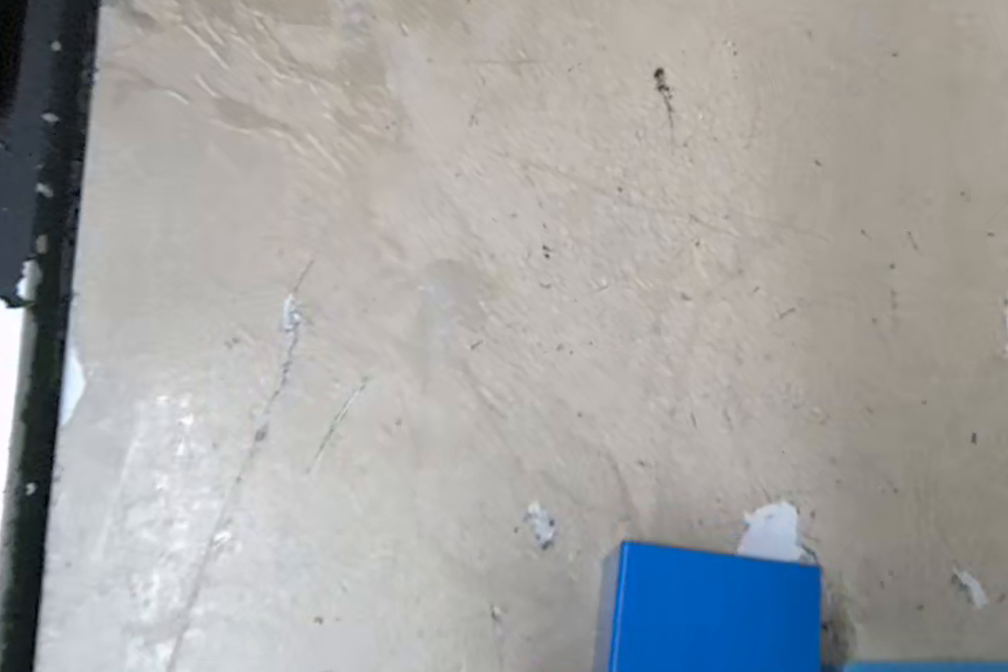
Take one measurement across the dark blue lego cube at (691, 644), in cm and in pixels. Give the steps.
True size: about 3.3 cm
Edge pixels: (601, 636), (819, 656)
Apparent size = sqrt((819 - 601)^2 + (656 - 636)^2) = 219 px
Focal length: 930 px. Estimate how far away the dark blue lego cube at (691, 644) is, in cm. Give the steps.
Distance from the camera = focal length * true size / apparent size = 930 * 3.3 / 219 = 14.0 cm
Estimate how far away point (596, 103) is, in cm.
20.6
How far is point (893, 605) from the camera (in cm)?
17.3
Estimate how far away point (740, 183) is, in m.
0.203
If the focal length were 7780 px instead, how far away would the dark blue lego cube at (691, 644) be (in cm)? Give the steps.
Distance from the camera = focal length * true size / apparent size = 7780 * 3.3 / 219 = 117.2 cm
